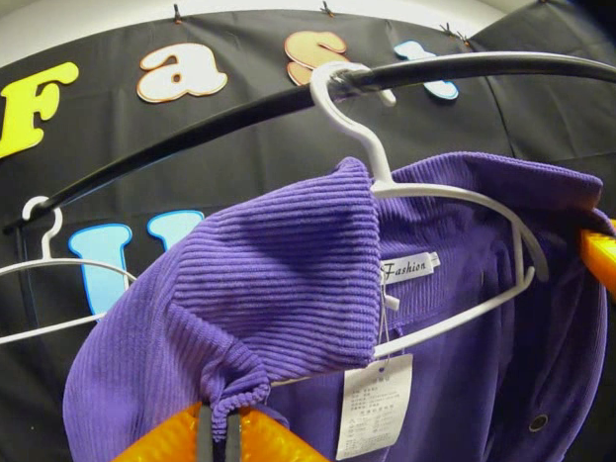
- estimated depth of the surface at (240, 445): 87 mm
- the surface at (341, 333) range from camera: 118 mm
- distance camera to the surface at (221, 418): 105 mm
